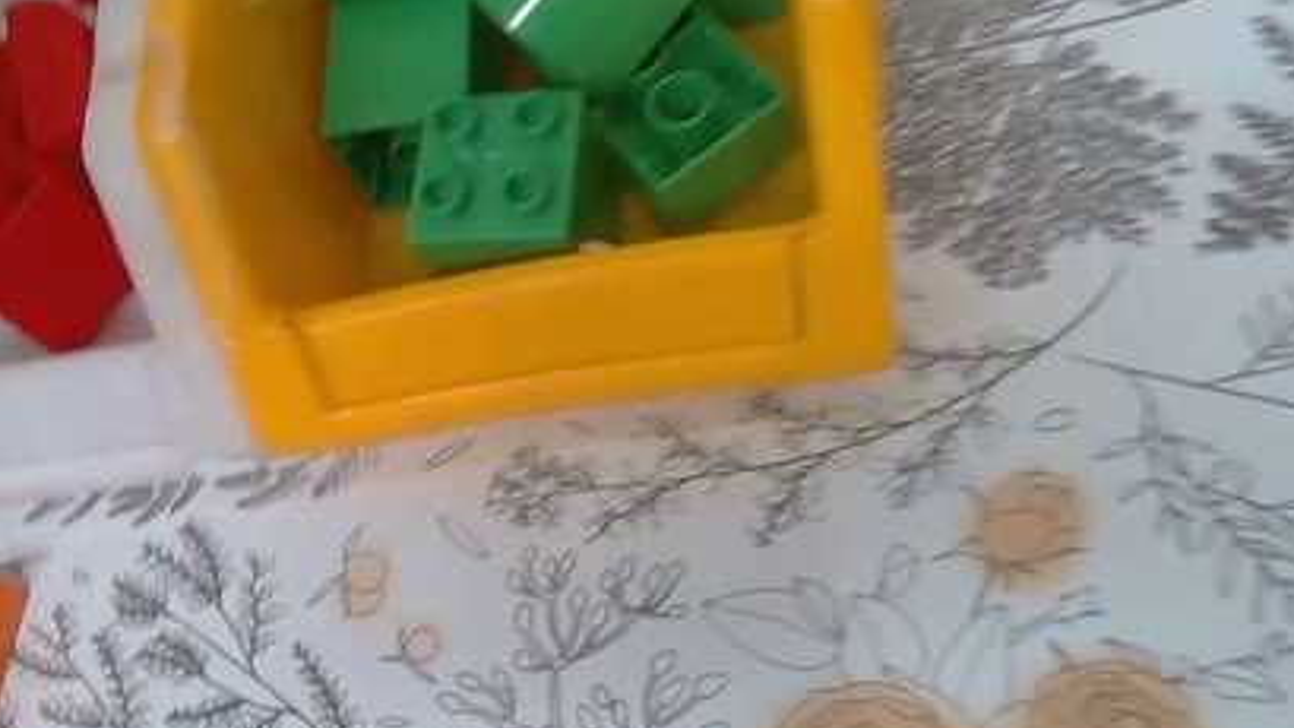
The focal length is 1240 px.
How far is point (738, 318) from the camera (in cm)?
21.3
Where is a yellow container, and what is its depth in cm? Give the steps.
Position in the image: (346, 343)
Edges: (143, 60), (876, 27)
Apparent size = √((876 − 143)² + (60 − 27)²) = 734 px
Real size ≈ 12.4 cm
Depth = focal length × real size ÷ apparent size = 1240 × 12.4 ÷ 734 = 20.9 cm
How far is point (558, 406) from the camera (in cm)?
22.7
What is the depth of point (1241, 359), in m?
0.223
